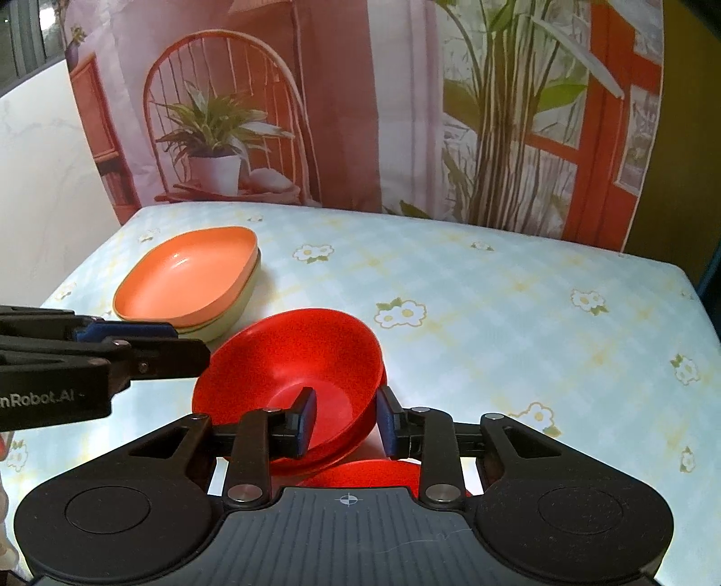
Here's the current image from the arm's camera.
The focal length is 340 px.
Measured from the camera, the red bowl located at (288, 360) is 8.2 in away.
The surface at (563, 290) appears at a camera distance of 11.8 in.
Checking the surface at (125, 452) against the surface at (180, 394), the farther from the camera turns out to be the surface at (180, 394).
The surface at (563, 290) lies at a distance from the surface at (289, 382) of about 11.4 in.
